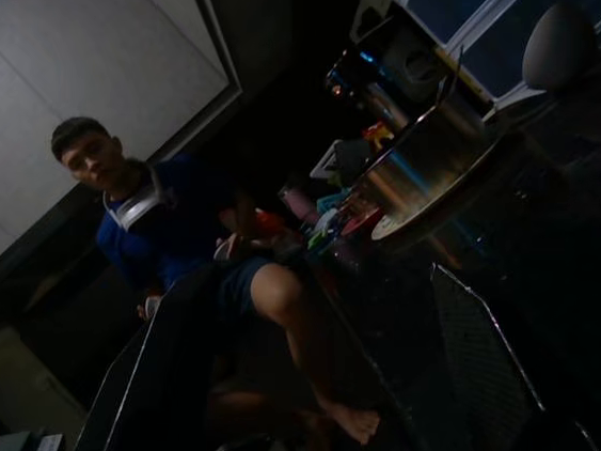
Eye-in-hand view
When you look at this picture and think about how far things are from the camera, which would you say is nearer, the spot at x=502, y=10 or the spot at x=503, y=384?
the spot at x=503, y=384
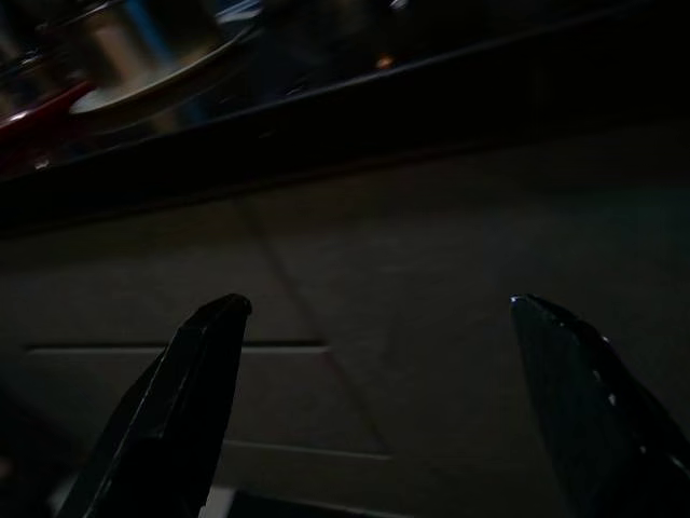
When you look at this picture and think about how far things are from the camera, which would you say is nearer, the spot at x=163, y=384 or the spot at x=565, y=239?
the spot at x=163, y=384
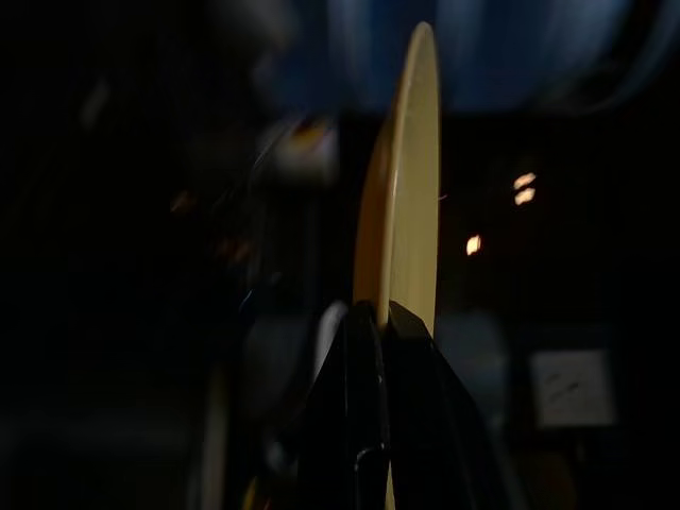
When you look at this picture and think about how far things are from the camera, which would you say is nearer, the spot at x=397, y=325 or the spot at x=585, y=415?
the spot at x=397, y=325
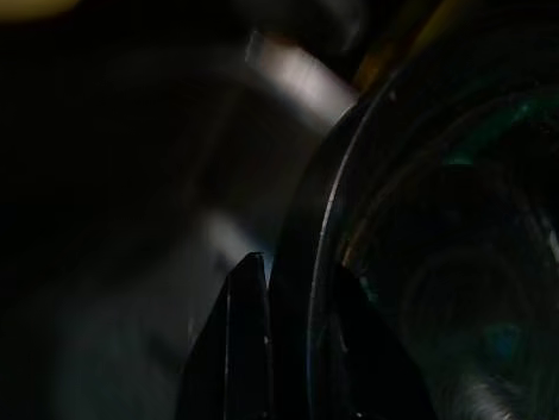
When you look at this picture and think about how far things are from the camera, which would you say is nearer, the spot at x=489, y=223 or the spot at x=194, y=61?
the spot at x=489, y=223
